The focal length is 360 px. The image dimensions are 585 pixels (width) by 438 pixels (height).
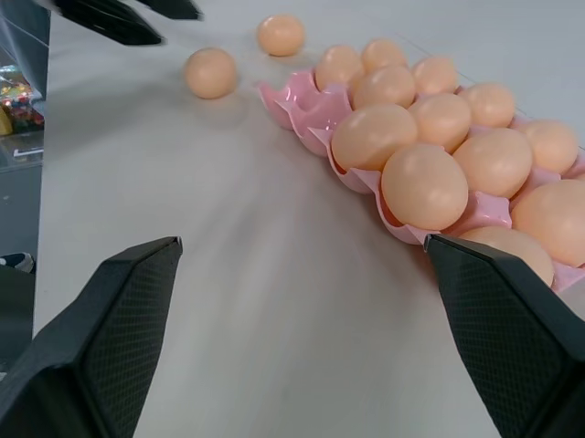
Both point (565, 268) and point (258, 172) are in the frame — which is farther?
point (258, 172)

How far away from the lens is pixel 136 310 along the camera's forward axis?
0.071 metres

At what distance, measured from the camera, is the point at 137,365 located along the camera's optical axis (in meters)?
0.072

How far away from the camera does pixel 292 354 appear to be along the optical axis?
0.164 metres

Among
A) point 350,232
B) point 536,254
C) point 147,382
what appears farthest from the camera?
point 350,232

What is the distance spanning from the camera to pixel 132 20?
252mm

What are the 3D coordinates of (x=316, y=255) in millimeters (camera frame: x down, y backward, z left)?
(20, -202, -16)

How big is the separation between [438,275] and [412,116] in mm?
136

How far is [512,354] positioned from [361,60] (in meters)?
0.271

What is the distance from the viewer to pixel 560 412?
57 mm

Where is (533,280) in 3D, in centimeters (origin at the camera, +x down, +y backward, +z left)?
(1.2, -6.9, -4.7)

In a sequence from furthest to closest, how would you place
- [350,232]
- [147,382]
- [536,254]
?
[350,232], [536,254], [147,382]

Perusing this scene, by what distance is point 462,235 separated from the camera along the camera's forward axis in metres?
0.173

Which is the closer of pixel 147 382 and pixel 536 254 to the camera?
pixel 147 382

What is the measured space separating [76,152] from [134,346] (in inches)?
9.54

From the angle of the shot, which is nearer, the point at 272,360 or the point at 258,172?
the point at 272,360

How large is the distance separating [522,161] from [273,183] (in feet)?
0.467

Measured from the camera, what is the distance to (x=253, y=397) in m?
0.151

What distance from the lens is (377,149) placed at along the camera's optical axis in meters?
0.195

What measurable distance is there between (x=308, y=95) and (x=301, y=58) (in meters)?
0.130

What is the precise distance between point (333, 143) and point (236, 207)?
0.071 m

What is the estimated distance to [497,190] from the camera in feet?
0.603

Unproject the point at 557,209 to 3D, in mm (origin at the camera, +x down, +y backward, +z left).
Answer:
(-4, -164, -124)
